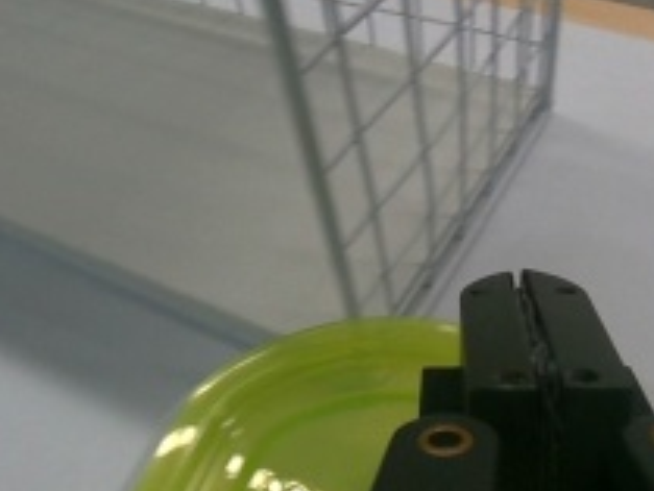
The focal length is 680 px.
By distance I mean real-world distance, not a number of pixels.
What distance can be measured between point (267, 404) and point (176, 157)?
15.6 centimetres

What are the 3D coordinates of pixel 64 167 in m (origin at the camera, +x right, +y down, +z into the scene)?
(-0.102, -0.030, 0.296)

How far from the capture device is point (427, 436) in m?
0.07

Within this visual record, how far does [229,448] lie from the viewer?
6.01 inches

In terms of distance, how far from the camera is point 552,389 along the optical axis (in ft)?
0.26

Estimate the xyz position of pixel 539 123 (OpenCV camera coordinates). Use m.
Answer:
(0.090, -0.052, 0.281)

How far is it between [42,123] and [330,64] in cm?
12.4

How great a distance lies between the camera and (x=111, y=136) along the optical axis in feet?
1.00

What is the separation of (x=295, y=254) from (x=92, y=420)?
0.08 m

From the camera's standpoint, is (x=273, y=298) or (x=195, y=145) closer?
(x=273, y=298)

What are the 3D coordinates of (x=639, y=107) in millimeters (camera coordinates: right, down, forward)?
(136, -61, 281)

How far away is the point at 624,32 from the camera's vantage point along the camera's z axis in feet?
1.06

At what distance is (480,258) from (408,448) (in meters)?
0.18

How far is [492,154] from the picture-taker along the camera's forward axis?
0.26 metres

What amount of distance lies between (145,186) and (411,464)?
23.2 centimetres

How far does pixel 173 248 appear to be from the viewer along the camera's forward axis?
0.26 metres

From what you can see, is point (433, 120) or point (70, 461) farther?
point (433, 120)

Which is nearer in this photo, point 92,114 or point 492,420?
point 492,420

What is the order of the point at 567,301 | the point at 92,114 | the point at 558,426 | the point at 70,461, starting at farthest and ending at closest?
the point at 92,114
the point at 70,461
the point at 567,301
the point at 558,426

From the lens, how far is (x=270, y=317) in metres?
0.23

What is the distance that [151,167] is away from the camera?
0.29 meters

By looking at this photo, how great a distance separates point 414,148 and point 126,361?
13.1cm

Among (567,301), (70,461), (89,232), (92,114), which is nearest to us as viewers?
(567,301)
